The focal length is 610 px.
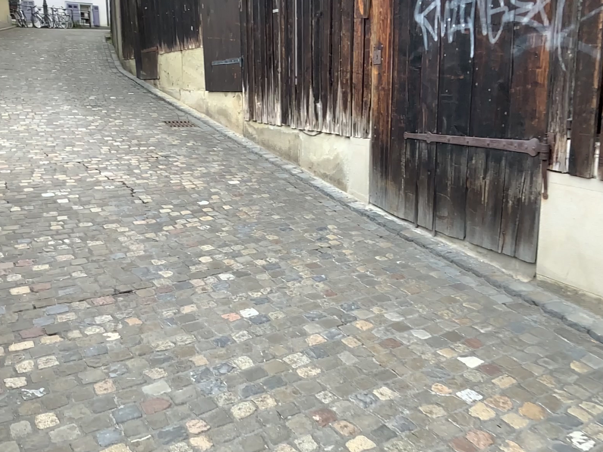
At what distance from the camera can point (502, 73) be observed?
3527 mm

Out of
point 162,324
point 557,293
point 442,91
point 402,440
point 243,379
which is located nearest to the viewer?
point 402,440

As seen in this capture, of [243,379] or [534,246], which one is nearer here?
[243,379]

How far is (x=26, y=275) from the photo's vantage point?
3493mm

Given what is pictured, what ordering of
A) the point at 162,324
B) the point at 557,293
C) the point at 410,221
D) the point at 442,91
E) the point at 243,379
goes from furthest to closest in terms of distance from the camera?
the point at 410,221 > the point at 442,91 > the point at 557,293 > the point at 162,324 > the point at 243,379

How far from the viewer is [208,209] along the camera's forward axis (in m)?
4.87

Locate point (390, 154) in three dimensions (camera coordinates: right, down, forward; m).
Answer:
(0.68, -0.55, 4.70)

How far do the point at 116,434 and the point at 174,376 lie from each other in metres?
0.41

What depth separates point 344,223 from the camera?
4.68 metres

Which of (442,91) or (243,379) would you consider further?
(442,91)

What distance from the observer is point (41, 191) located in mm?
5035

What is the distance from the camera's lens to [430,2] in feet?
13.3

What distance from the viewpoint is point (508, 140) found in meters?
3.54

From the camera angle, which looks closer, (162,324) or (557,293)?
(162,324)

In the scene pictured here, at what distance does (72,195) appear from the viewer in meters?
5.03

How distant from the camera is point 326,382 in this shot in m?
2.55

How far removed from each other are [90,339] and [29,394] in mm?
464

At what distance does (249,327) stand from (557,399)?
141 centimetres

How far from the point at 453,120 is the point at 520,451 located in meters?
2.36

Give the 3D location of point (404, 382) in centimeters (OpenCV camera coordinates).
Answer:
(43, 66, 257)

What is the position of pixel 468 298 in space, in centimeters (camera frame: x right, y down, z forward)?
(92, 40, 339)

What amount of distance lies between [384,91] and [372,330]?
2269 millimetres

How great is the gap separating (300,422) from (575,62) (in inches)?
87.3
